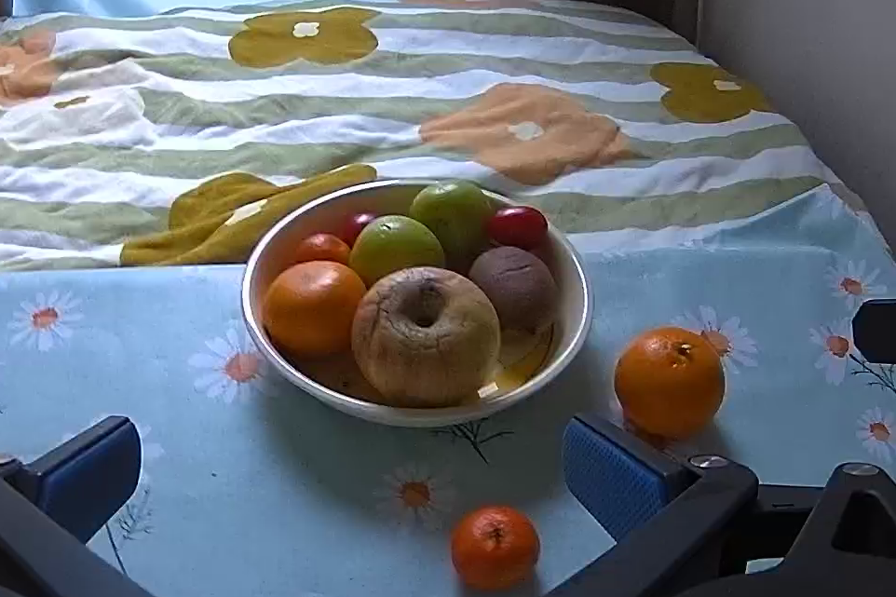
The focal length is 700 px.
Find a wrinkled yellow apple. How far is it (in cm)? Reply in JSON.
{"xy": [424, 334], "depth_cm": 32.1}
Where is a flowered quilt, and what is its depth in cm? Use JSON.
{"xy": [174, 105], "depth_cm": 102.8}
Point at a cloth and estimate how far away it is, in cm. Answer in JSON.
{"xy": [195, 458], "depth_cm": 34.3}
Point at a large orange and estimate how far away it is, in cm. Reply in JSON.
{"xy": [669, 380], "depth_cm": 31.7}
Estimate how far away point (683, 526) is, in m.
0.08
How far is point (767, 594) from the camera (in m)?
0.06
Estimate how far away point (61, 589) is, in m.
0.07
